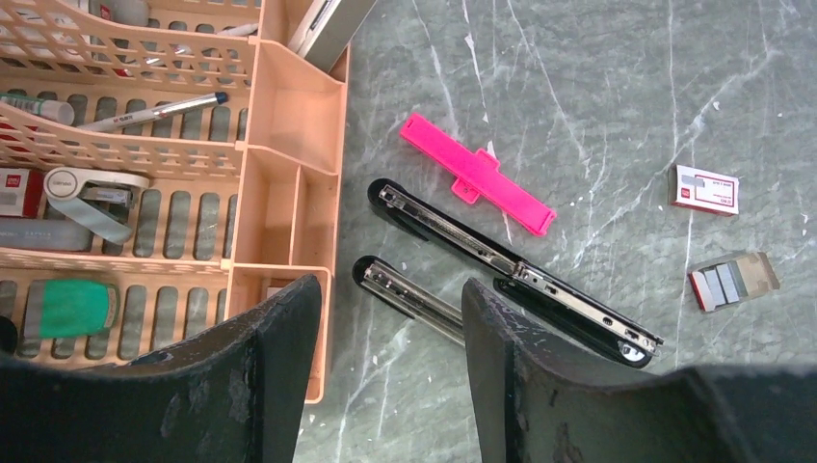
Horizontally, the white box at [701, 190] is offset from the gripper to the right.
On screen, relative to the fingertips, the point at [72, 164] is higher.
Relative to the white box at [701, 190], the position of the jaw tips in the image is lower.
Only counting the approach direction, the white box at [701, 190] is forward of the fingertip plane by 21.2 centimetres.
